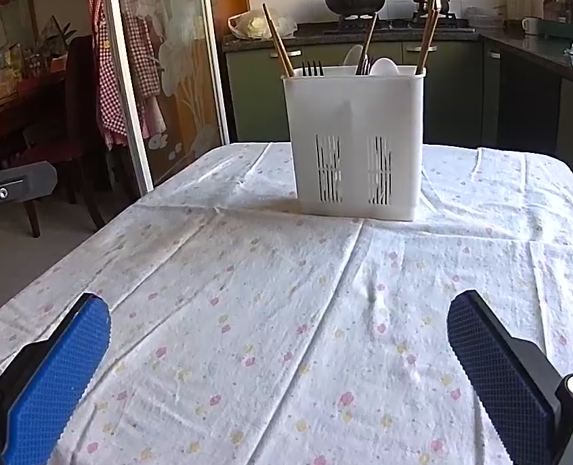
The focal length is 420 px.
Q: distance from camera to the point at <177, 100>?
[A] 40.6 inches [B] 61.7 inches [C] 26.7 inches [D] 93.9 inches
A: B
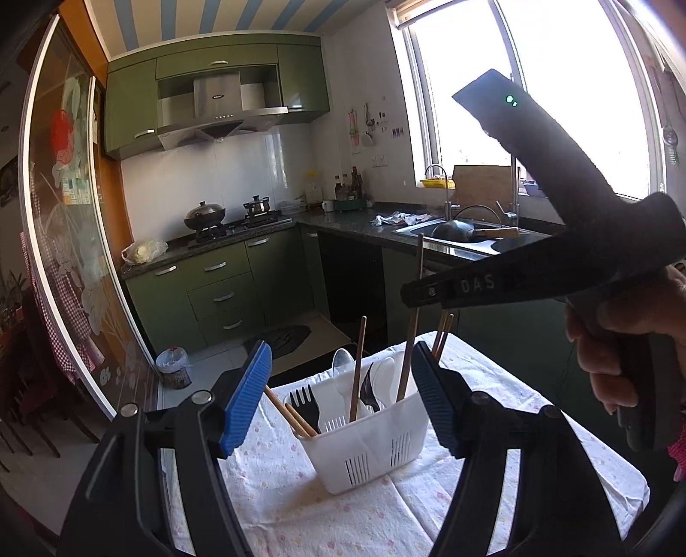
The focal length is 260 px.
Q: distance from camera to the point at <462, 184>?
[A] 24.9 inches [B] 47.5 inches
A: B
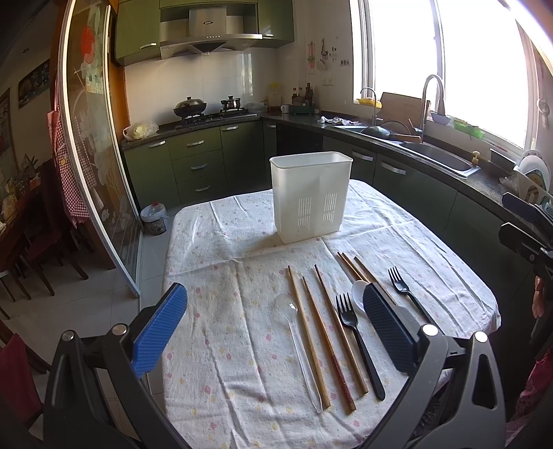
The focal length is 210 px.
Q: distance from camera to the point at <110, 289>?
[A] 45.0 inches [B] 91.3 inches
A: A
